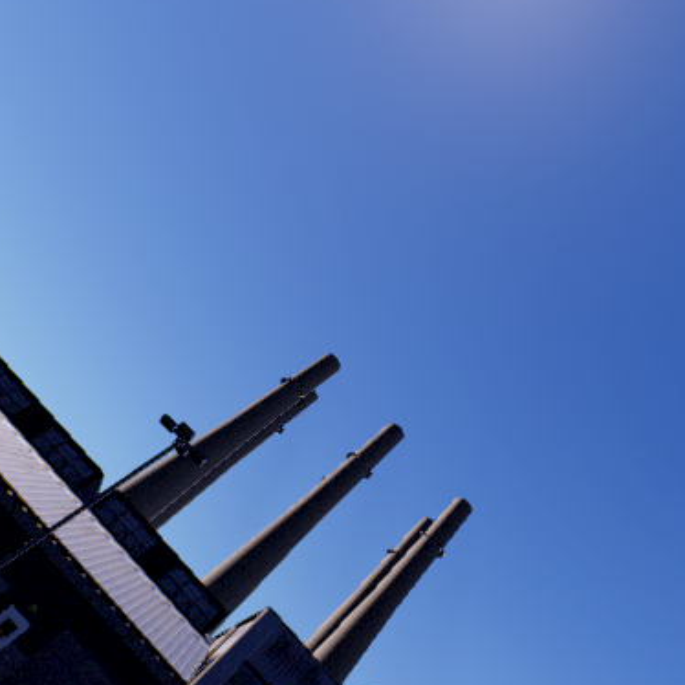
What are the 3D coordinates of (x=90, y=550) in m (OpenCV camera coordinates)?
(-12.39, 10.82, 32.11)

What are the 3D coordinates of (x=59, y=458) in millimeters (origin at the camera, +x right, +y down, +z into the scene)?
(-17353, 7660, 40618)

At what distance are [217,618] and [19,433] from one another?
16660 millimetres

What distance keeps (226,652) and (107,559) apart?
8.88 metres

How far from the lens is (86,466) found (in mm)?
40897

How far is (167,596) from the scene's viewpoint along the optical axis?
38.2 meters

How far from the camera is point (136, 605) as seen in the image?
102ft

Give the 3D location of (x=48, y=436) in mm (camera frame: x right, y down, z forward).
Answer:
(-18171, 6313, 41119)

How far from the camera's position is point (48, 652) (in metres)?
32.9

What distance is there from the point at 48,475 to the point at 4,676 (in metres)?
10.2

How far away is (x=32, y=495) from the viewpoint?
3168 centimetres

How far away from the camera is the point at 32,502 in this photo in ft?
101

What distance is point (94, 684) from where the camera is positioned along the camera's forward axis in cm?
3270

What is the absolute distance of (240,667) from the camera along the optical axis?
2834 cm

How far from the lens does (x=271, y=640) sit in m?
29.2

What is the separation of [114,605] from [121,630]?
6.21 metres
